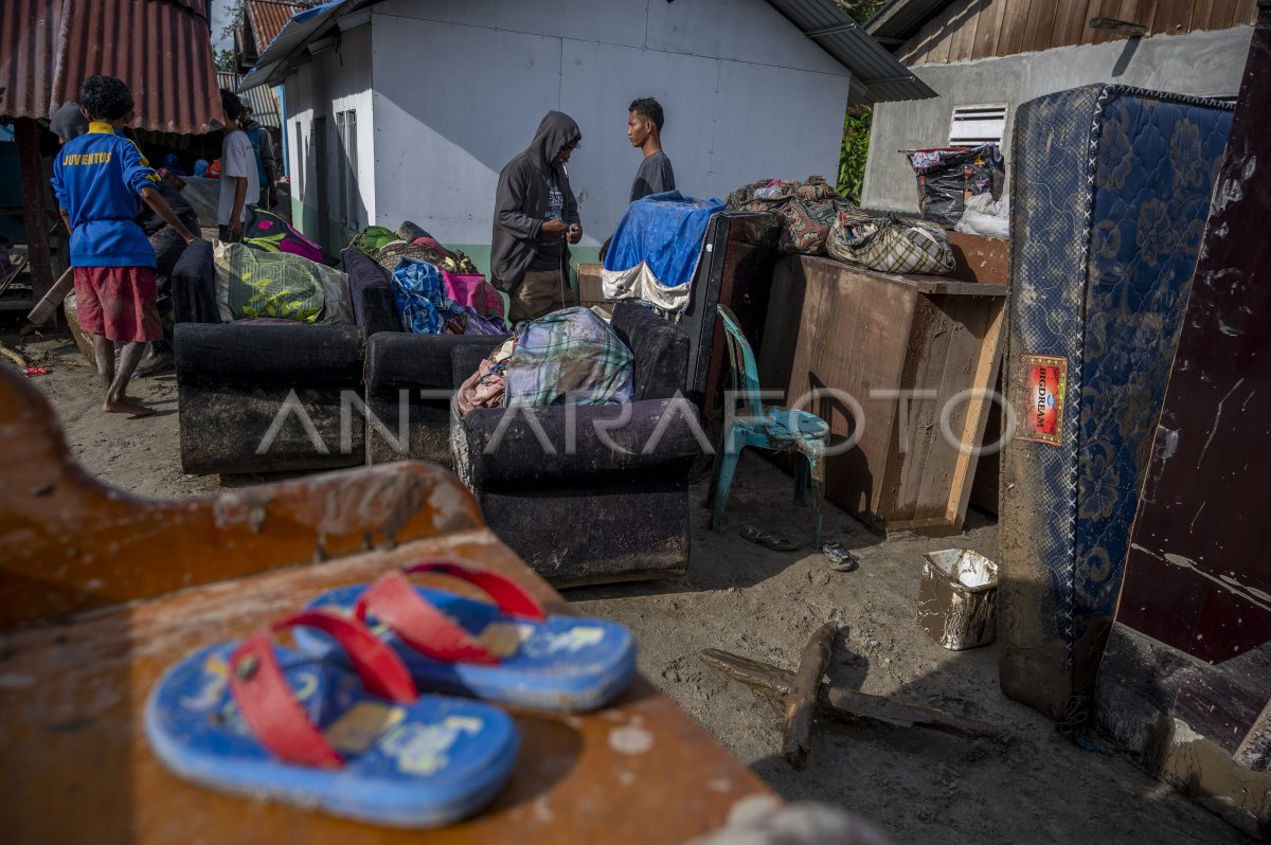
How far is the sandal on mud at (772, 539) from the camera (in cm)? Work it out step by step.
Edge pixels: (739, 532), (798, 547)
True size: about 31.0 cm
Apparent size = sqrt((798 - 739)^2 + (547 - 532)^2) = 61 px
Focal length: about 830 px
Depth = focal length * true size / apparent size = 830 * 31.0 / 61 = 421.8 cm
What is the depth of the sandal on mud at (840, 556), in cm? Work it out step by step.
Edge pixels: (823, 543), (852, 571)
True size: about 19.5 cm
Apparent size = sqrt((852 - 823)^2 + (571 - 543)^2) = 40 px
Depth = focal length * true size / apparent size = 830 * 19.5 / 40 = 404.6 cm
